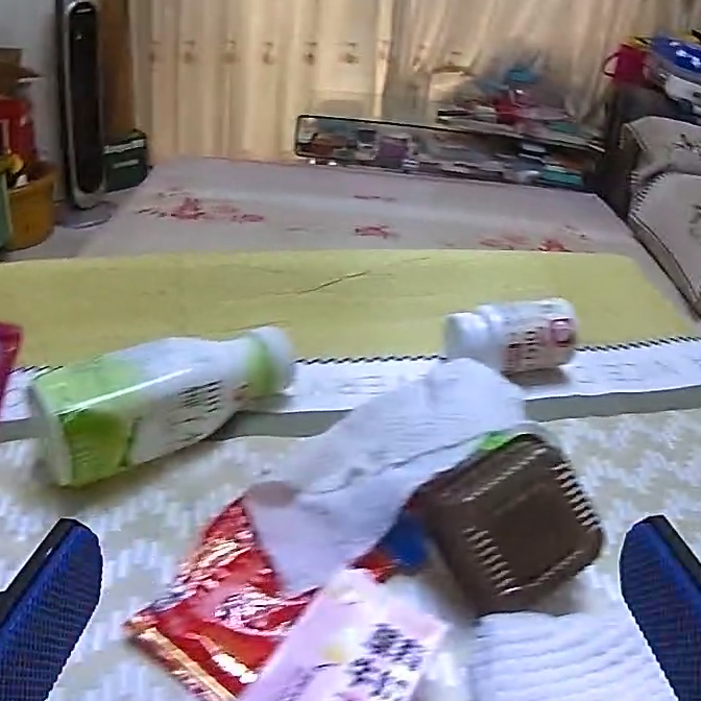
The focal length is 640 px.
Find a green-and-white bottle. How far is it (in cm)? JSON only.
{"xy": [151, 401], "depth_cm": 30.8}
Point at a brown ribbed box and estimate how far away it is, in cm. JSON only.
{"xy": [509, 528], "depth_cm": 25.4}
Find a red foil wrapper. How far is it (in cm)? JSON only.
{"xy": [219, 609], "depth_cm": 25.5}
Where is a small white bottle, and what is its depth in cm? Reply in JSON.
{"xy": [515, 333], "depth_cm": 40.6}
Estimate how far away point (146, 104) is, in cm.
273.2
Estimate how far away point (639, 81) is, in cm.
233.3
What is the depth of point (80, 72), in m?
2.10
